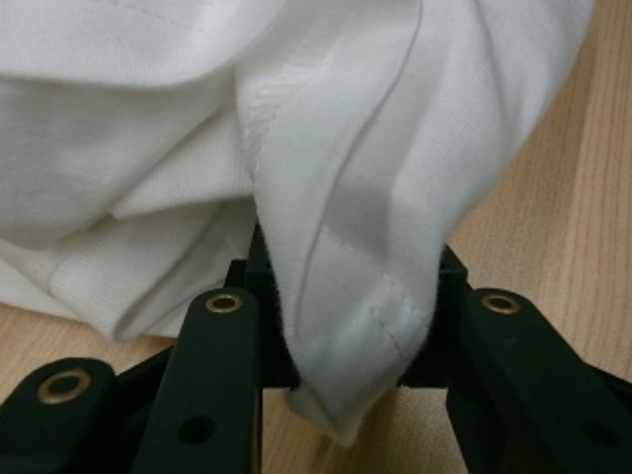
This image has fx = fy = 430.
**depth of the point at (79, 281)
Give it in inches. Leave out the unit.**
3.7

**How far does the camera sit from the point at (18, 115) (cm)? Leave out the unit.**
8.3

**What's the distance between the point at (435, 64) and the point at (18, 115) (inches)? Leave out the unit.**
3.2

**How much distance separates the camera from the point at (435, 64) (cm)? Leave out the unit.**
8.2

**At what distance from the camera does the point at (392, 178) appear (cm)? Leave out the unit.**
7.8

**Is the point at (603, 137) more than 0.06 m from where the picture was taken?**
Yes.

